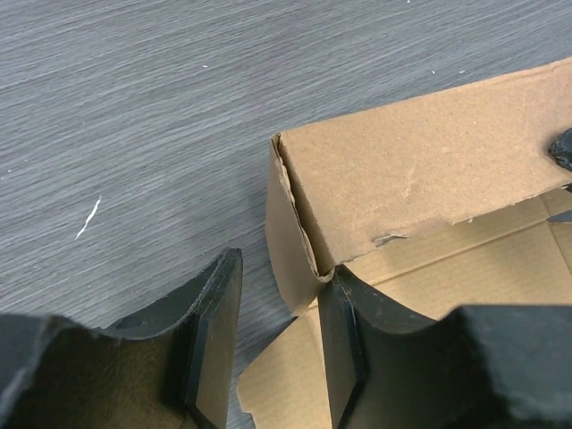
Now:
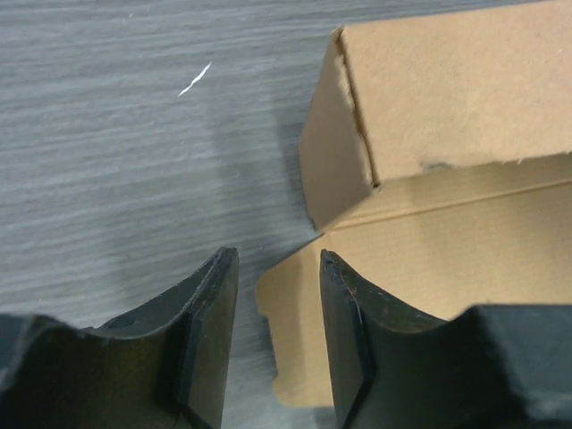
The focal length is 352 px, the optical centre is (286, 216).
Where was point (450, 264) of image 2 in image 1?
hidden
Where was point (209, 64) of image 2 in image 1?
[100, 198]
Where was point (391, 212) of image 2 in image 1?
hidden
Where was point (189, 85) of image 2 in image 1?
[83, 225]
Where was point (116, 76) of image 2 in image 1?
[7, 237]
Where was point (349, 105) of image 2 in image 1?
moved
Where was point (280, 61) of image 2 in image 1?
[169, 174]
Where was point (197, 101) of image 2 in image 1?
[95, 239]
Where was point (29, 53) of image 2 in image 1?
out of view
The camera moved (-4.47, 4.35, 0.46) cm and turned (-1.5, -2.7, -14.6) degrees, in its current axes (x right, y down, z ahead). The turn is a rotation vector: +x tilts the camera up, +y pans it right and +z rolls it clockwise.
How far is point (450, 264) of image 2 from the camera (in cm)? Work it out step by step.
Match in image 1: hidden, so can't triangulate
Depth ≈ 19.1 cm
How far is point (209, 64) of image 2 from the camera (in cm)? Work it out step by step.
Match in image 1: (100, 198)
Lens distortion: small
Without the rotation = (100, 198) rotated by (1.5, 2.7, 14.6) degrees = (131, 146)
Disparity in y = 146 − 64 = 82 px
Pixels from centre = 146 − 216 = -70 px
Depth = (focal length × move down − pixels from centre × move ahead) / disparity = (352 × 4.35 − (-70) × 0.46) / 82 = (1531.2 − (-32.2)) / 82 = 1563.4 / 82 = 19.1 cm
